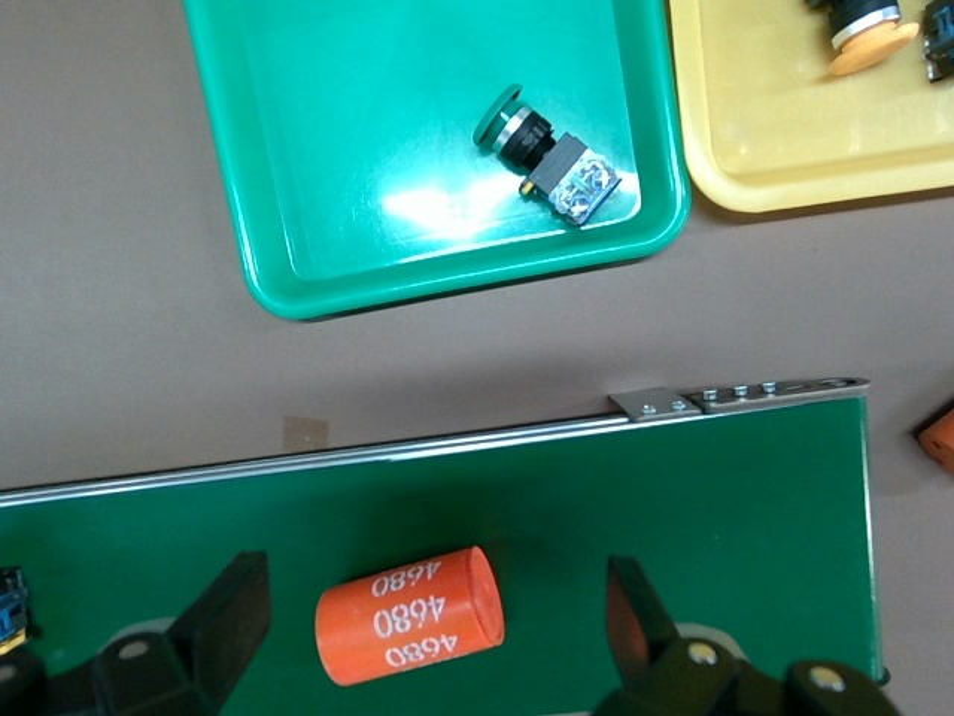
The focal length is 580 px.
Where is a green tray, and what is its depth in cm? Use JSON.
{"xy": [373, 134], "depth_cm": 33.7}
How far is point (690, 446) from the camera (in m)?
0.280
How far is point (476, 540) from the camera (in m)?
0.292
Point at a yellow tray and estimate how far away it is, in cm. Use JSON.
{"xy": [775, 149], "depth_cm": 32.3}
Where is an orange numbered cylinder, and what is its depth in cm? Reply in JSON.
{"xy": [410, 615], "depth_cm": 25.4}
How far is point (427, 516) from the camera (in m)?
0.292
